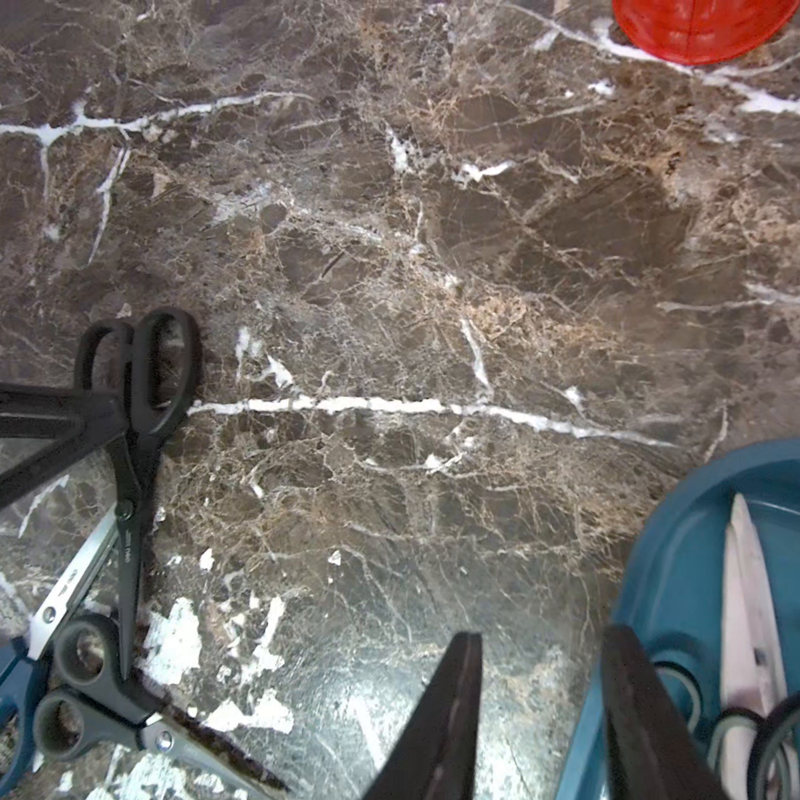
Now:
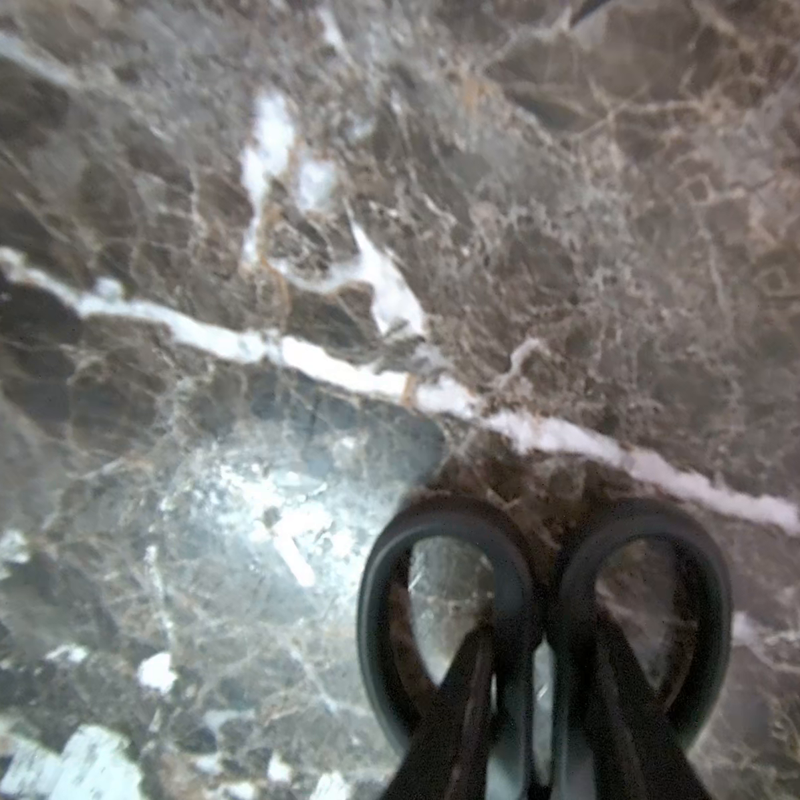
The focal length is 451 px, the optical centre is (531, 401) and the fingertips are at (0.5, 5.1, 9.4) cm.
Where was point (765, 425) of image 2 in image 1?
[415, 372]
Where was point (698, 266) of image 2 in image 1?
[375, 327]
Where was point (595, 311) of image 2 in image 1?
[346, 354]
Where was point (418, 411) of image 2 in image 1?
[293, 410]
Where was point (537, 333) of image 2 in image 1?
[328, 369]
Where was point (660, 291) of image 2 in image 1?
[365, 340]
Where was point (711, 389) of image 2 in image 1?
[391, 366]
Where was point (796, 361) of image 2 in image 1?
[418, 346]
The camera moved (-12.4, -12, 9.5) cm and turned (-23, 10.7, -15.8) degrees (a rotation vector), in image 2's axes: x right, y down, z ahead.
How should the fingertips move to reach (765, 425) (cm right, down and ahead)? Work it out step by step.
Same point in image 1: (415, 372)
Lens distortion: small
Without the rotation = (415, 372) rotated by (23, -10.7, 15.8) degrees = (340, 113)
Parallax in x = 340 - 765 = -425 px
Pixels from centre = 340 - 531 = -191 px
Depth = (focal length * move right - pixels from centre * move ahead) / parallax = (451 * (-12.4) - (-191) * 9.5) / (-425) = (-5592.4 - (-1814.5)) / (-425) = -3777.9 / (-425) = 8.9 cm
Right of the camera = (x - centre x) * depth / focal length = (765 - 531) * 8.9 / 451 = 4.6 cm
Down from the camera = (y - centre y) * depth / focal length = (425 - 401) * 8.9 / 451 = 0.5 cm
From the fingertips = (right, down, depth) - fingertips = (4.6, 0.5, 8.9) - (0.5, 5.1, 9.4) = (4.1, -4.6, -0.5) cm
Between the fingers? no
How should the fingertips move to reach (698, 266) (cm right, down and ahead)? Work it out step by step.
Same point in image 1: (375, 327)
Lens distortion: small
Without the rotation = (375, 327) rotated by (23, -10.7, 15.8) degrees = (294, 28)
Parallax in x = 294 - 698 = -404 px
Pixels from centre = 294 - 531 = -237 px
Depth = (focal length * move right - pixels from centre * move ahead) / parallax = (451 * (-12.4) - (-237) * 9.5) / (-404) = (-5592.4 - (-2251.5)) / (-404) = -3340.9 / (-404) = 8.3 cm
Right of the camera: about 3.1 cm
Down from the camera: about -2.3 cm
From the fingertips = (right, down, depth) - fingertips = (3.1, -2.3, 8.3) - (0.5, 5.1, 9.4) = (2.6, -7.4, -1.1) cm
Between the fingers? no
